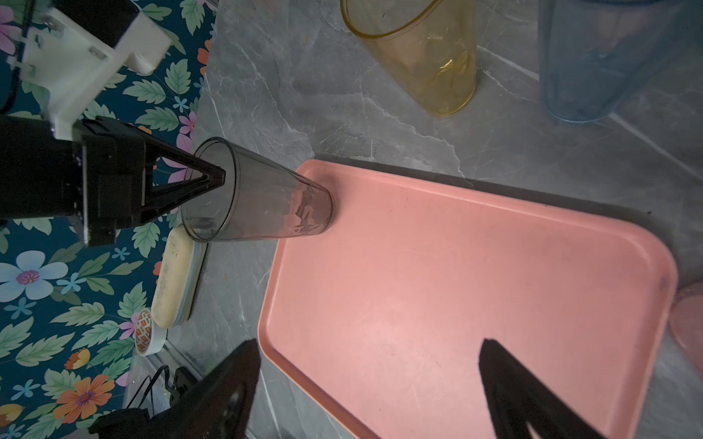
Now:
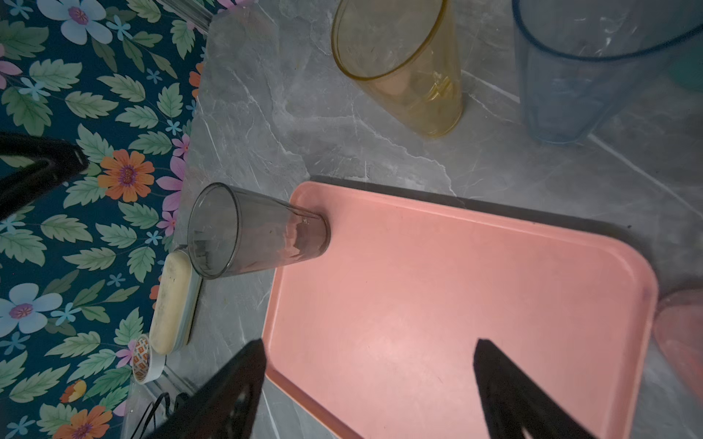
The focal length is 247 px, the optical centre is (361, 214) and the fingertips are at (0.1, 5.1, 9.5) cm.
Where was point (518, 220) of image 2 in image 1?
[529, 203]
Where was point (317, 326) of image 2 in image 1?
[316, 305]
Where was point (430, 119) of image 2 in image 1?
[441, 94]
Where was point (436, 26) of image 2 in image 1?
out of view
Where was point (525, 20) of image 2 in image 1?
out of view
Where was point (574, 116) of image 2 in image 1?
[597, 89]
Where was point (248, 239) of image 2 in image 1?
[246, 198]
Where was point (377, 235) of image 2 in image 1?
[380, 215]
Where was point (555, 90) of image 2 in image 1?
[579, 55]
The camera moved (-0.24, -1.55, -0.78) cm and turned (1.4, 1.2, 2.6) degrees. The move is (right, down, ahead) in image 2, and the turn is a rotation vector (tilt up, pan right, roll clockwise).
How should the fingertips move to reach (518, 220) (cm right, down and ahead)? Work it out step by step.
Match in image 1: (529, 203)
Lens distortion: small
Corrected for the turn = (529, 203) rotated by (-1.4, -1.2, -2.6) degrees = (521, 202)
Disparity in y = 202 - 220 = -18 px
Pixels from centre = 202 - 214 = -12 px
Depth = (focal length × move down - pixels from centre × move ahead) / disparity = (247 × (-1.55) - (-12) × (-0.78)) / (-18) = (-382.85 - 9.36) / (-18) = -392.21 / (-18) = 21.8 cm
Right of the camera = (x - centre x) × depth / focal length = (518 - 361) × 21.8 / 247 = 13.9 cm
Down from the camera = (y - centre y) × depth / focal length = (220 - 214) × 21.8 / 247 = 0.5 cm
From the fingertips = (right, down, depth) - fingertips = (13.9, 0.5, 21.8) - (0.1, 5.1, 9.5) = (13.8, -4.6, 12.3) cm
Between the fingers? no
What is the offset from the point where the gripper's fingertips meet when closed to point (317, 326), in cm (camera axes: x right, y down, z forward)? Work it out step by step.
Match in image 1: (316, 305)
Lens distortion: small, but non-square pixels can throw off triangulation
Depth by eye ≈ 33.0 cm
Right of the camera ≈ -6.0 cm
Down from the camera ≈ 14.0 cm
From the fingertips = (right, down, depth) - fingertips = (-6.0, 14.0, 33.0) - (0.1, 5.1, 9.5) = (-6.1, 8.9, 23.5) cm
Between the fingers? no
